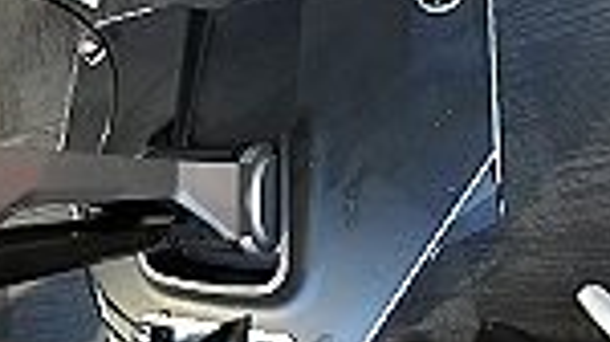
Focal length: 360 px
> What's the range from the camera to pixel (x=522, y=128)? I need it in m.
0.625
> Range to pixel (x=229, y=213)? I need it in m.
0.343
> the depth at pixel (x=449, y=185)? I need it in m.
0.383
